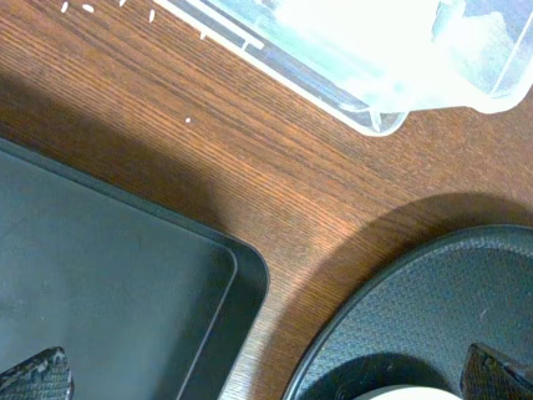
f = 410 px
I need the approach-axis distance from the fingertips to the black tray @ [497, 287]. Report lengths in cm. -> approximately 20.8 centimetres
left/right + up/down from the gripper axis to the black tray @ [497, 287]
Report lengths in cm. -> right by 19.0 centimetres / down by 12.2 centimetres
